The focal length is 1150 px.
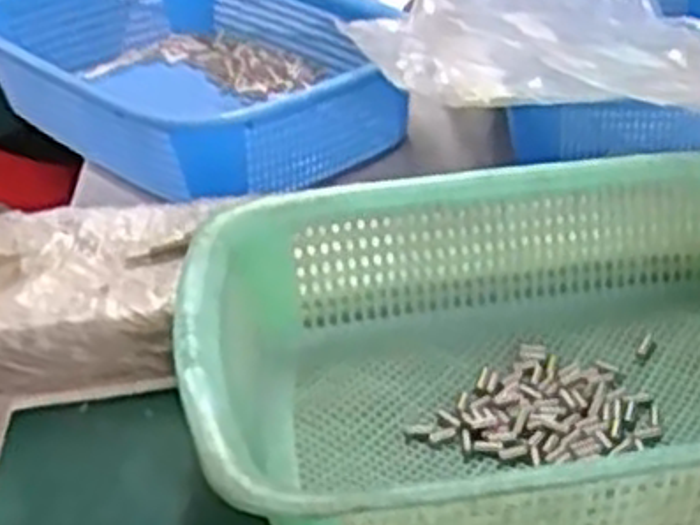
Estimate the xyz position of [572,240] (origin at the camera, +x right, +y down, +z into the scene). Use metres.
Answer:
(0.111, -0.011, 0.572)

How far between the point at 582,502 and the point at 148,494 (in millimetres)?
201

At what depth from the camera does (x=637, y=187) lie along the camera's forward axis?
0.574 m

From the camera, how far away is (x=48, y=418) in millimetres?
558

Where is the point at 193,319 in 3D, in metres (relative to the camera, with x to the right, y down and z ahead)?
(-0.059, 0.023, 0.466)

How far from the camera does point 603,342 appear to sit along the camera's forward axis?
1.823 ft

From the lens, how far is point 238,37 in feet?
2.913

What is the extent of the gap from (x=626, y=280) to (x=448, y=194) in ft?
0.346

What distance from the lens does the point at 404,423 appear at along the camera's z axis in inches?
20.45

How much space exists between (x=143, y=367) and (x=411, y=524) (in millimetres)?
217

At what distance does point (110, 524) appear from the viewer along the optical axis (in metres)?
0.497

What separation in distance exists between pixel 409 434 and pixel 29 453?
16.9cm

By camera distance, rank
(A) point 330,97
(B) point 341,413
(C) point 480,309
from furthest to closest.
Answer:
(A) point 330,97 > (C) point 480,309 > (B) point 341,413

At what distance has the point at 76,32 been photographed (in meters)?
0.910

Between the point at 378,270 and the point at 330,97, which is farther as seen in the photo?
the point at 330,97

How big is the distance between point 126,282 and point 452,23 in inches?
9.20

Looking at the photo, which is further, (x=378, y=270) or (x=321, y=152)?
(x=321, y=152)

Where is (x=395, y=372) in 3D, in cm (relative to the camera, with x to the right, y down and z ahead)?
(2.2, 5.2, 54.7)

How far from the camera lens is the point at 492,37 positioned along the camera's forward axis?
0.679 meters

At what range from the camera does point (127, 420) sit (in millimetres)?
555

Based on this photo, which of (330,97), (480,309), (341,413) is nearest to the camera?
(341,413)

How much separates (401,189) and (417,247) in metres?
0.030

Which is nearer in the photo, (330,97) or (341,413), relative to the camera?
(341,413)
